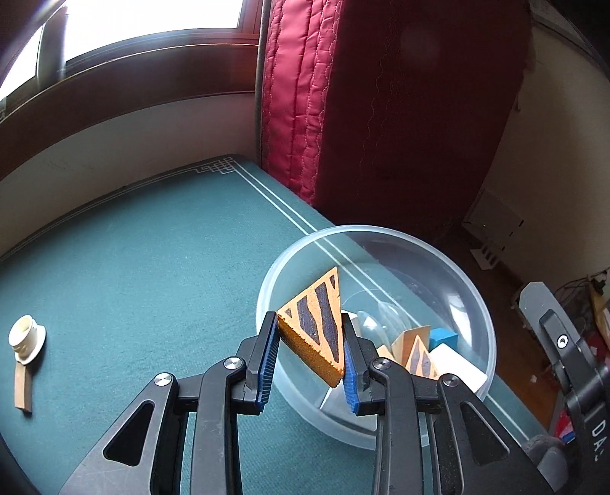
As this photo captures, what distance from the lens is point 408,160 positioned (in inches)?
15.05

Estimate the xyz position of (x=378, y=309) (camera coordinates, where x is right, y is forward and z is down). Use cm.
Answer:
(7.2, 22.0, 5.1)

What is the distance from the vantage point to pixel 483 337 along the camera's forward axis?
0.169 m

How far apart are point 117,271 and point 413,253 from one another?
35.3 cm

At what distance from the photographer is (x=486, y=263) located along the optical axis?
1403 millimetres

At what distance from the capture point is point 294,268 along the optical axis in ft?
0.716

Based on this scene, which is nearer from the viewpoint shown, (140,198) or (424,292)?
(424,292)

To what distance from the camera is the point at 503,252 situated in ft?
4.420

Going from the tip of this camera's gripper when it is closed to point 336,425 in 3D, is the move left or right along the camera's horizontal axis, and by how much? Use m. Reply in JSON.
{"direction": "right", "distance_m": 0.019}

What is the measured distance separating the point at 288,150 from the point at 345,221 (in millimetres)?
151

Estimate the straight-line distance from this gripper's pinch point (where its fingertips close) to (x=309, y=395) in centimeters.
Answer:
5.9

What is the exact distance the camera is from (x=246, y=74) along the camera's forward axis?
35.3 centimetres

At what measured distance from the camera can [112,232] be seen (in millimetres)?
257

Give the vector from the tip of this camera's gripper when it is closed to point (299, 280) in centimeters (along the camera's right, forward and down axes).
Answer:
(-0.6, 9.4, -1.4)

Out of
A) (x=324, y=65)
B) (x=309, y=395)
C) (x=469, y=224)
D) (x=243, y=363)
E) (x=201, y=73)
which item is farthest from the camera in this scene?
(x=469, y=224)

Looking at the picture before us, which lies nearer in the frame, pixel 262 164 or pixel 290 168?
pixel 290 168

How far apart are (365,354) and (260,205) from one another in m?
0.287

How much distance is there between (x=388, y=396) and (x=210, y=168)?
1.528 ft

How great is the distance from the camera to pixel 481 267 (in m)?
1.372

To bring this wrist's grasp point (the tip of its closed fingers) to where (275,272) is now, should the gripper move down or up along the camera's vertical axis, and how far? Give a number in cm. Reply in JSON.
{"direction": "up", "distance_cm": 2.3}

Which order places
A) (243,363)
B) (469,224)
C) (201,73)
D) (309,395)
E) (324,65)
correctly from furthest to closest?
(469,224)
(201,73)
(324,65)
(309,395)
(243,363)

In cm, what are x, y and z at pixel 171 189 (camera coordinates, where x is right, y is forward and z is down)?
(-23.3, 34.8, -12.0)

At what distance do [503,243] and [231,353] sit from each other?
1.982m

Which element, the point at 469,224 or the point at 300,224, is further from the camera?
the point at 469,224

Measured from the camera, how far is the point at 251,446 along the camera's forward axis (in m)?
0.122

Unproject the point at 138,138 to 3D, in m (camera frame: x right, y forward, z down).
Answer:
(-0.311, 0.313, -0.224)

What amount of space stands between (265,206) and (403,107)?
10.52 inches
